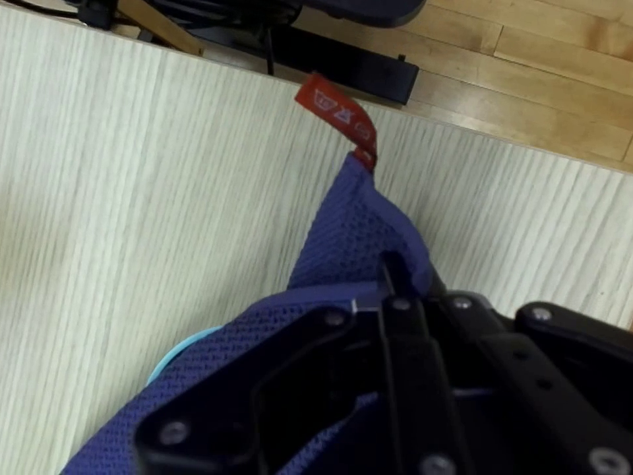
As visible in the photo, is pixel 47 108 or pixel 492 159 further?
pixel 47 108

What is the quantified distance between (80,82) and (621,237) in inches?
12.18

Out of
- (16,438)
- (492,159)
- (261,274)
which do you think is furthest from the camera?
(16,438)

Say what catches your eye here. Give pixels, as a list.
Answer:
- red tag [339, 115]

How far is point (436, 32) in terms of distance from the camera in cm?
92.2

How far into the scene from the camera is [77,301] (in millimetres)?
294

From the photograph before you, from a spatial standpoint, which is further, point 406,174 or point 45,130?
point 45,130

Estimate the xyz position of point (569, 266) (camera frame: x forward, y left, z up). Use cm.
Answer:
(25.3, -13.3, -1.5)

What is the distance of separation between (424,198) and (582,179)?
0.262 feet

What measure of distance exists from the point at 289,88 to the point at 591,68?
2.778 feet

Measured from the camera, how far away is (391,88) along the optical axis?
911 mm

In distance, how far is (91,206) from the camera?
28.6cm

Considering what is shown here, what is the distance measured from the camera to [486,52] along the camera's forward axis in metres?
0.912

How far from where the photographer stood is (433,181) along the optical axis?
0.845ft

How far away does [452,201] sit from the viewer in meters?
0.257

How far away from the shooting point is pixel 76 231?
0.289 m

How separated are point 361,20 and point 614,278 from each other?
0.184 meters

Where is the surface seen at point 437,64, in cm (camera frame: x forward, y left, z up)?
(92.6, -23.4, 33.3)
